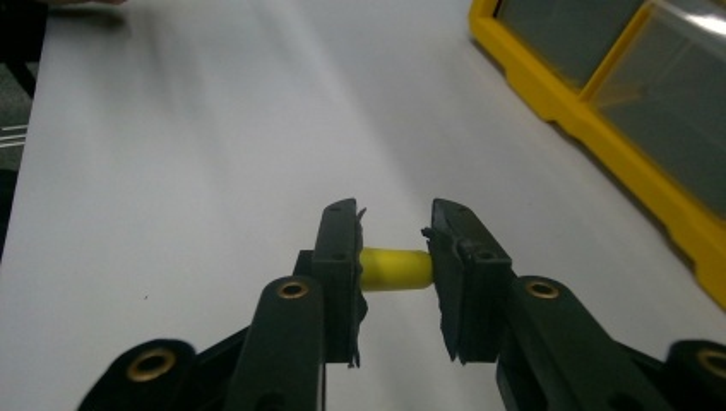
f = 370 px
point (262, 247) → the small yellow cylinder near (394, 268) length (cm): 12.0
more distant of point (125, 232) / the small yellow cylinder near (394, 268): point (125, 232)
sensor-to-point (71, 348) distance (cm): 15.1
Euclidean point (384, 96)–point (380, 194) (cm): 9.4
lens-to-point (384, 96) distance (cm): 27.8
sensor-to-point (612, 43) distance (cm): 23.3
